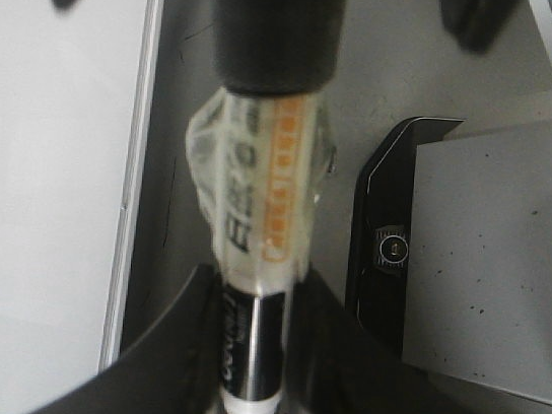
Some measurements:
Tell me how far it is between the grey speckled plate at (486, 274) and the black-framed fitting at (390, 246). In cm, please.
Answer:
25.8 cm
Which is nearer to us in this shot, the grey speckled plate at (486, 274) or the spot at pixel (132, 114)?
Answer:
The spot at pixel (132, 114)
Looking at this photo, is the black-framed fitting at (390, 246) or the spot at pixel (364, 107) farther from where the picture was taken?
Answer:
The spot at pixel (364, 107)
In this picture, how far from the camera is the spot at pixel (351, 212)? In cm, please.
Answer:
107.5 cm
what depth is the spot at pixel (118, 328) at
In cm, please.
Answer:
41.8 cm
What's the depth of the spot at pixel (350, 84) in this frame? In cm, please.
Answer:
109.8 cm
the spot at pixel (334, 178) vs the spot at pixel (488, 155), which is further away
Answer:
The spot at pixel (334, 178)
